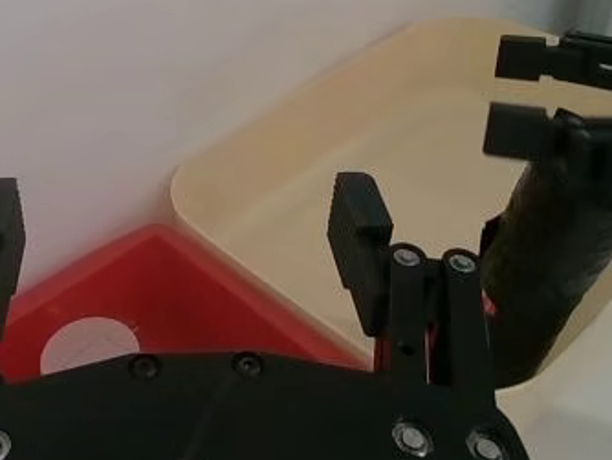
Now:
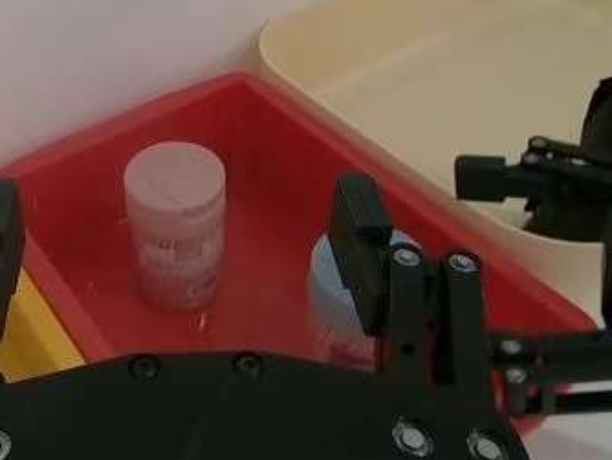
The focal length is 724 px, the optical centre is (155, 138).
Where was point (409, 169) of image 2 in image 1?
[318, 324]
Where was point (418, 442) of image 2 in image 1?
on the gripper
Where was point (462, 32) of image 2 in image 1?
[372, 141]
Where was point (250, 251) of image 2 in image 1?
hidden
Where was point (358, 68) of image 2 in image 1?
[274, 192]
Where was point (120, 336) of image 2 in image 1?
out of view
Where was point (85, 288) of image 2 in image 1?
out of view
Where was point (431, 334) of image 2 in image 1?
on the gripper
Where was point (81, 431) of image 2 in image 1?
on the gripper
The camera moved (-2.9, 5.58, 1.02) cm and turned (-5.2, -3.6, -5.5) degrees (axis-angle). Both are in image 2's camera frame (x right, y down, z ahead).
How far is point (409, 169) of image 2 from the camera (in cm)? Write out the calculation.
Match in image 1: (318, 324)
Lens distortion: small
With the camera's turn undone = (318, 324) rotated by (5.2, 3.6, 5.5) degrees = (347, 274)
Shift in y = 274 - 169 = 105 px
Pixels from centre = 274 - 138 = 136 px
Depth = (focal length * move down - pixels from centre * move ahead) / shift = (724 * 5.58 - 136 * 1.02) / 105 = (4039.92 - 138.72) / 105 = 3901.2 / 105 = 37.2 cm
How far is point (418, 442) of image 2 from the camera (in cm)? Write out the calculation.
Match in image 1: it moves with the camera, so can't triangulate
Depth by eye ~ 10.2 cm
